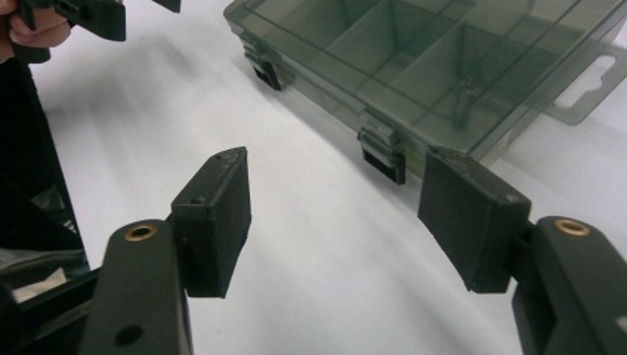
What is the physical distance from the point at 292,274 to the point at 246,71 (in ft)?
0.560

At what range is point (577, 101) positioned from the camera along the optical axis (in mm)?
128

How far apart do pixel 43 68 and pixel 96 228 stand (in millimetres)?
311

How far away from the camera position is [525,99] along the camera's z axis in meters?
0.124

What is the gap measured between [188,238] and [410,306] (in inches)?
4.28

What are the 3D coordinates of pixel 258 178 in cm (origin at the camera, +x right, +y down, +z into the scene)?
(-3.5, 0.1, 20.5)

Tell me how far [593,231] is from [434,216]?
3.8cm

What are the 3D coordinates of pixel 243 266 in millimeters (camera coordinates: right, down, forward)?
(-39, 50, 179)

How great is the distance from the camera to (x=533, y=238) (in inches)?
2.73

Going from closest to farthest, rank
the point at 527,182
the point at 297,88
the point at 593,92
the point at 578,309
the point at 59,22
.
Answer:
the point at 578,309 < the point at 593,92 < the point at 527,182 < the point at 297,88 < the point at 59,22

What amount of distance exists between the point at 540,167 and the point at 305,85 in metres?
0.134

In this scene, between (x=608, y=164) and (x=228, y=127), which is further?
(x=228, y=127)

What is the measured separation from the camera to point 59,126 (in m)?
0.324

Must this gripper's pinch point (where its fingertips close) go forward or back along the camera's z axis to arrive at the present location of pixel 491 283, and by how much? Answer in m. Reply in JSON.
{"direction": "back", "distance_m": 0.035}

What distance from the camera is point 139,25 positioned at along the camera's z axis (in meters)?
0.370

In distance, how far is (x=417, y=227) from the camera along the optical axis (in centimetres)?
15.7

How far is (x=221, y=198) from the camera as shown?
0.253 ft

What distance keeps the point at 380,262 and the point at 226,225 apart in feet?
0.318

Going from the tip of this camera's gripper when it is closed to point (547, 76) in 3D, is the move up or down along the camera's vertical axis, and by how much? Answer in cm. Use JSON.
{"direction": "up", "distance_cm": 4.6}

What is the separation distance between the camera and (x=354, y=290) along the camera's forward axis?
0.154m

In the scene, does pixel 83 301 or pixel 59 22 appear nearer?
pixel 83 301

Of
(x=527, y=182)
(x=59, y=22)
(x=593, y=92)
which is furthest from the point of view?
(x=59, y=22)

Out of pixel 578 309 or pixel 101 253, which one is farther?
pixel 101 253

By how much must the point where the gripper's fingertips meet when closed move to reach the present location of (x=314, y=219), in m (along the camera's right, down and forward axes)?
(-0.008, 0.017, 0.066)

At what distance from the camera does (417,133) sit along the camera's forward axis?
132 millimetres

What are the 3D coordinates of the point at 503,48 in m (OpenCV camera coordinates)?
(0.088, -0.060, 0.148)

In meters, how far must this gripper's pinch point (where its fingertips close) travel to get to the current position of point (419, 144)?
0.047
